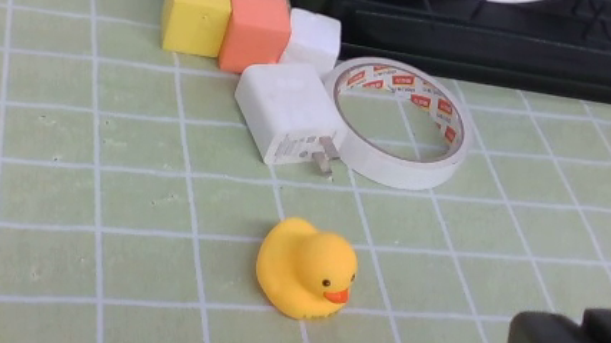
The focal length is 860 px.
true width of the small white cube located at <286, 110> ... 0.05 m
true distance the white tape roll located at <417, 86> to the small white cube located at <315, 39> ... 0.08 m
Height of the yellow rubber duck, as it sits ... 0.04 m
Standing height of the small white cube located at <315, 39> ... 0.03 m
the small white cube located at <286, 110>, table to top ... 0.03 m
